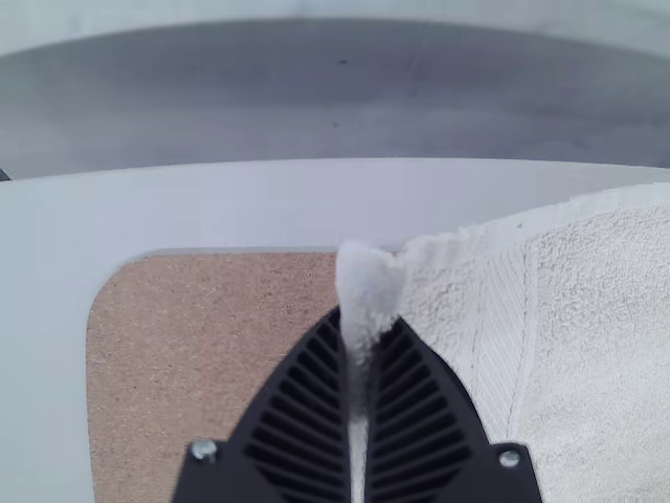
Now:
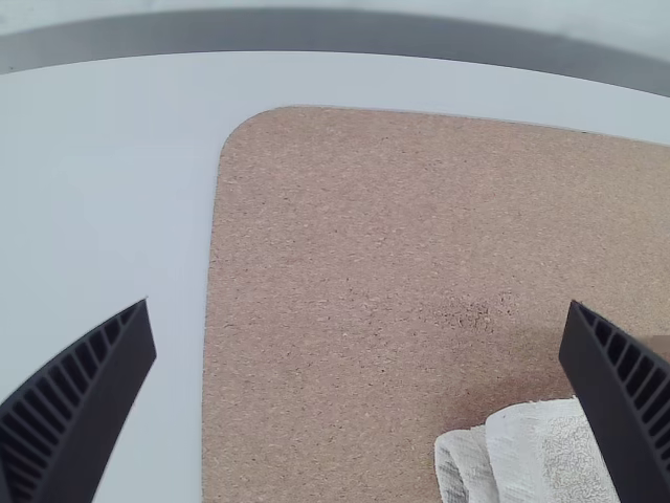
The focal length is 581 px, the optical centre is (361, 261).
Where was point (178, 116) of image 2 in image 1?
[45, 271]
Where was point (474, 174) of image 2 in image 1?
hidden
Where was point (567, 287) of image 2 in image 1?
hidden
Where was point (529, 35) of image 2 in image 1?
[502, 34]
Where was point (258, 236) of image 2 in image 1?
[132, 426]
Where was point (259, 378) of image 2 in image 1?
out of view
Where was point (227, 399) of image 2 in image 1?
out of view
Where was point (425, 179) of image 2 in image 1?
hidden
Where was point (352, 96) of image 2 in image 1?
[231, 233]
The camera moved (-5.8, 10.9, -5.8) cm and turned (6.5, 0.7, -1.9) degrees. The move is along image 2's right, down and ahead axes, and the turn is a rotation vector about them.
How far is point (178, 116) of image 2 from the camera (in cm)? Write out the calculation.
Match in image 1: (45, 271)
Lens distortion: too large to triangulate
Depth by eye ≈ 30.3 cm
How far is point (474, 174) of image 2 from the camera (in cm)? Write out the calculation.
Match in image 1: hidden, so can't triangulate
Depth by eye ≈ 30.9 cm
